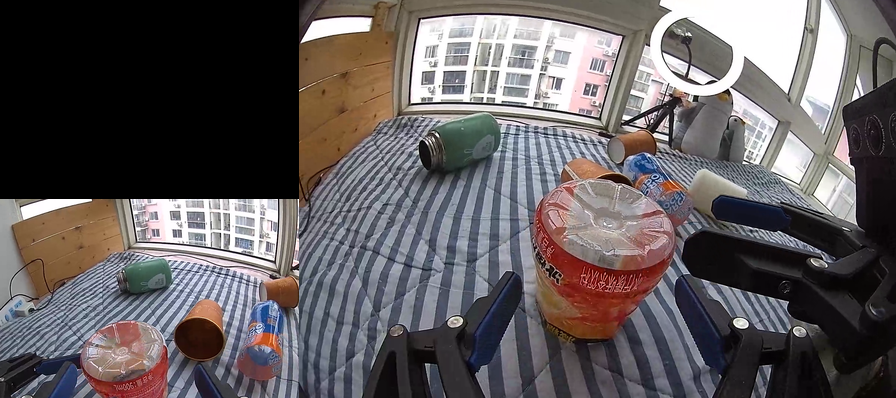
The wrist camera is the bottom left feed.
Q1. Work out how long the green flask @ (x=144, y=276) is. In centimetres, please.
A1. 13.0 centimeters

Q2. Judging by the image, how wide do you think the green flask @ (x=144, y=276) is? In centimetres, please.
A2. 7.5 centimeters

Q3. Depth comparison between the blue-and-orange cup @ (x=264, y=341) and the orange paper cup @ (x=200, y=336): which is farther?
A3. the orange paper cup

